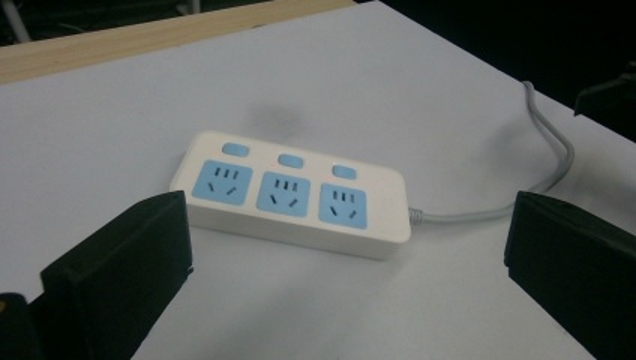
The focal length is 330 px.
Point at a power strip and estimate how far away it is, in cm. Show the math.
Pixel: (272, 191)
Opposite edges: (177, 173), (408, 217)
Span in the image = sqrt((408 - 177)**2 + (217 - 173)**2) = 235 px
Physical span ~ 16.7 cm
Depth = focal length * physical span / span in the image = 330 * 16.7 / 235 = 23.5 cm
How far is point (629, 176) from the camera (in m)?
0.389
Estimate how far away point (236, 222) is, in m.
0.221
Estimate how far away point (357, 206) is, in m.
0.235
